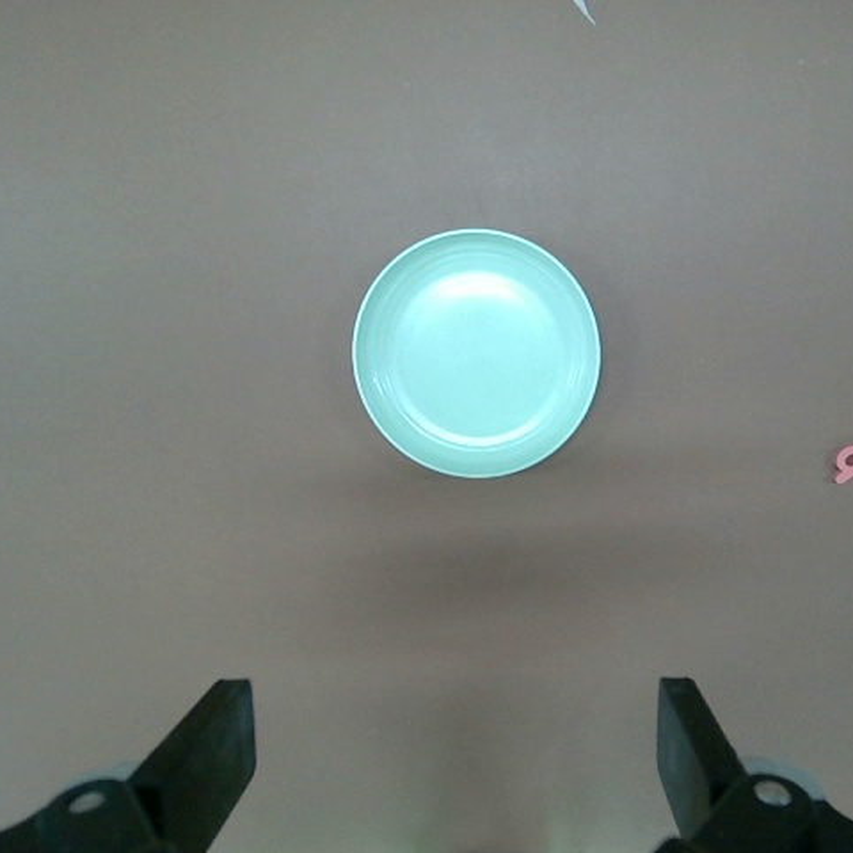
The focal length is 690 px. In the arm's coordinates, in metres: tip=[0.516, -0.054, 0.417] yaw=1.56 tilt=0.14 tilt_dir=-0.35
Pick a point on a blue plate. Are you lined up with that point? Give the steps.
Blue plate: pixel (473, 333)
Where the gripper would land: (511, 400)
Gap right in the image ≈ -0.030 m
Gap up in the image ≈ 0.055 m
Image right, in the arm's axes = (cos(yaw), sin(yaw)) = (cos(1.56), sin(1.56)) = (0.011, 1.000)
Image up, in the arm's axes = (-sin(yaw), cos(yaw)) = (-1.000, 0.011)
Move = gap right × image right + gap up × image up = -0.030 × (0.011, 1.000) + 0.055 × (-1.000, 0.011) = (-0.055, -0.029) m
Goal = tip + move = (0.516, -0.054) + (-0.055, -0.029) = (0.461, -0.083) m
Length of the move = √((-0.055)² + (-0.029)²) = 0.062 m
Lined up (within 0.02 m)? 0.062 ≥ 0.02, so no
